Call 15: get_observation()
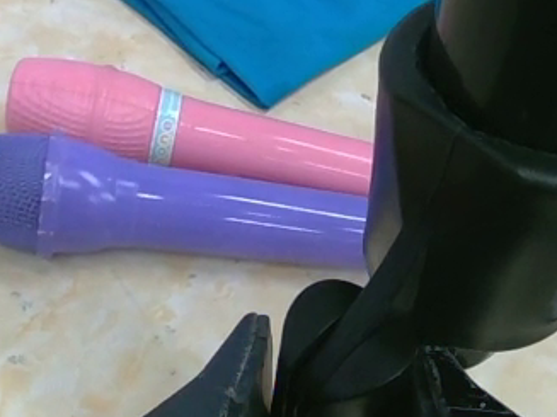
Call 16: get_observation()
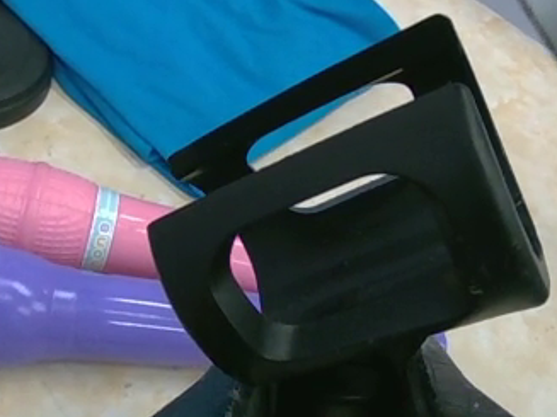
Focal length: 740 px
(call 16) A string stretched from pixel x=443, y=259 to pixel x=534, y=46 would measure 641 mm.
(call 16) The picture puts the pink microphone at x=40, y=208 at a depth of 302 mm.
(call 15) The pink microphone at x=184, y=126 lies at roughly 326 mm from the camera.
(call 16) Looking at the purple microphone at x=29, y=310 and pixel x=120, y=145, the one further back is pixel x=120, y=145.
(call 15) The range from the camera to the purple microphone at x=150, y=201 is 294 mm.
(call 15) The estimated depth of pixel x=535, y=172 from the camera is 85 mm.
